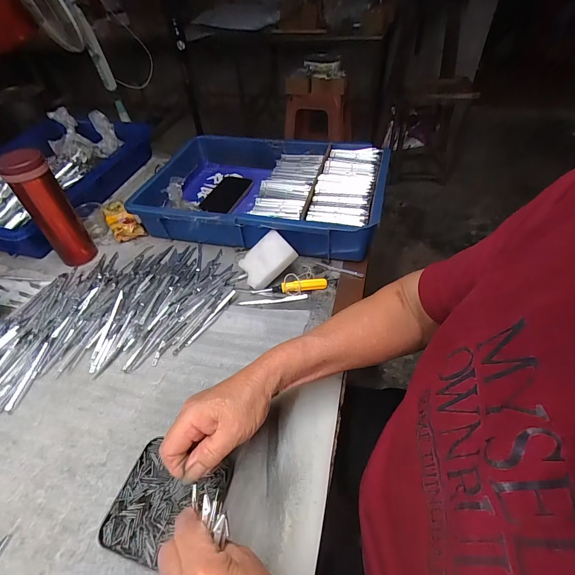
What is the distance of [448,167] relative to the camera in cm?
166.3

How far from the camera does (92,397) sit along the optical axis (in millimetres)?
411

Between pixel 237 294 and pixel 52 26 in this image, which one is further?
pixel 52 26

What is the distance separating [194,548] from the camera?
227 millimetres

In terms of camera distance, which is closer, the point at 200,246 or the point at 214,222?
the point at 214,222

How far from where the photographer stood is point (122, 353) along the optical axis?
0.445 metres

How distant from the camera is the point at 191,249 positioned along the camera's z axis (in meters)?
0.591

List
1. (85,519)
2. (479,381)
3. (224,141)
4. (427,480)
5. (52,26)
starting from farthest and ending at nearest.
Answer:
(52,26) → (224,141) → (85,519) → (427,480) → (479,381)

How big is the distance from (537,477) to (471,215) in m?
1.611

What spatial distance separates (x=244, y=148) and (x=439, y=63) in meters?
1.376

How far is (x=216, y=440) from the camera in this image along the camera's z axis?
27.0 centimetres

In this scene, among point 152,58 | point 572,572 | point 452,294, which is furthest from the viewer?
point 152,58

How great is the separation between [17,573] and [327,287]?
1.471 ft

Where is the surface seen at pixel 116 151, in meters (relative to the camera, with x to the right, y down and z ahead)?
(-0.374, -0.297, 0.732)

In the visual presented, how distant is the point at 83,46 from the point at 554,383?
6.383 ft

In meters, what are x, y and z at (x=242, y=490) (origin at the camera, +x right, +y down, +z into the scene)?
(-0.045, 0.200, 0.330)

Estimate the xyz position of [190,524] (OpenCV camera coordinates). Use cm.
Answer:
(-7.1, 17.4, 24.6)

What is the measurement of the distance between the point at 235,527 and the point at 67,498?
17.8 cm

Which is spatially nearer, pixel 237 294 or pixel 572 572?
pixel 572 572

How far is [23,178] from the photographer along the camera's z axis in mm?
465

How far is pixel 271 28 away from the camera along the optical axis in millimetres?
1369

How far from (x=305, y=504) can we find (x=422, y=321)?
8.27 inches

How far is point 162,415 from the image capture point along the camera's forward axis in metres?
0.394
